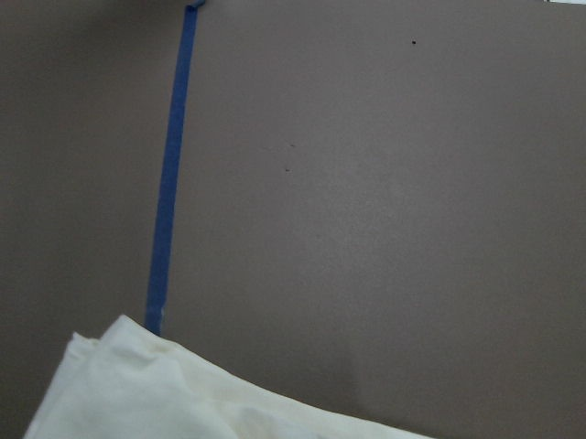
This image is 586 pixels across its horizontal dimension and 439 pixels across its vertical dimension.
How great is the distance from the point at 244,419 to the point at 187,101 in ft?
0.68

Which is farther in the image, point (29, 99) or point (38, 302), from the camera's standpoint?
point (29, 99)

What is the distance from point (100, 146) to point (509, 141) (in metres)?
0.29

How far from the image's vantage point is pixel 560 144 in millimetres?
317

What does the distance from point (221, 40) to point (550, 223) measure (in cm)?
27.4

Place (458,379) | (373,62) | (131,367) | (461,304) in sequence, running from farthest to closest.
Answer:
(373,62), (461,304), (458,379), (131,367)

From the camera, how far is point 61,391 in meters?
0.19

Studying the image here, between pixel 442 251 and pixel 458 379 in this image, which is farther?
pixel 442 251

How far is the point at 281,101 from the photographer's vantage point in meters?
0.31

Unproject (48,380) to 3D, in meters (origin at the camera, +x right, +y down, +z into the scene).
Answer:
(-0.116, 0.077, 0.200)

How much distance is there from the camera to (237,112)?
29.8 centimetres

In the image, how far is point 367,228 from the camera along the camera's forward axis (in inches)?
10.34

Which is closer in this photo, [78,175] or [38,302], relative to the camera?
[38,302]

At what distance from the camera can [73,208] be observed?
9.68 inches

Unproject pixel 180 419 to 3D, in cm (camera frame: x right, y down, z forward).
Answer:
(-5.2, 9.2, 19.3)

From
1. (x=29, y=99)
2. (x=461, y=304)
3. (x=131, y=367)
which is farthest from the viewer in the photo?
(x=29, y=99)

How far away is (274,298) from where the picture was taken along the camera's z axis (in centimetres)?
23.3

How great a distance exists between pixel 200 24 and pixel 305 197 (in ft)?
0.59

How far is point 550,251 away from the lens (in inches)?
10.60

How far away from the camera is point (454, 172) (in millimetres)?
293

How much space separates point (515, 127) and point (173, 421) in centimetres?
30.4

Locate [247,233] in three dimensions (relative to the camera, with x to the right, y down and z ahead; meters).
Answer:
(-0.028, 0.009, 0.251)

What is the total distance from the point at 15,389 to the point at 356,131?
0.25m
